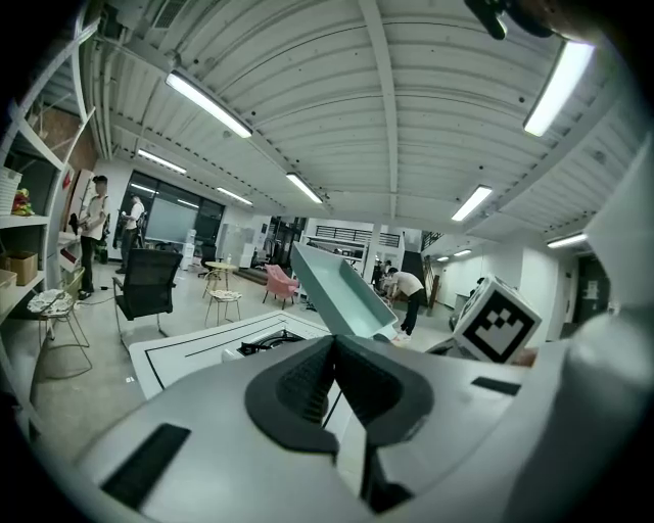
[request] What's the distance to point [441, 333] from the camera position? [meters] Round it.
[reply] ~3.08 meters.
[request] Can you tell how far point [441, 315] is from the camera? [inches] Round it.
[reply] ~180 inches.
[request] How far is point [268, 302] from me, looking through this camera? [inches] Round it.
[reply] ~127 inches.
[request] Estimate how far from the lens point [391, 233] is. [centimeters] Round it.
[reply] ~482 centimeters.
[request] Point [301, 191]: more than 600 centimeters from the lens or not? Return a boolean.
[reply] False
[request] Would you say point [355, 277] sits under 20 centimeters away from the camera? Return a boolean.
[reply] False
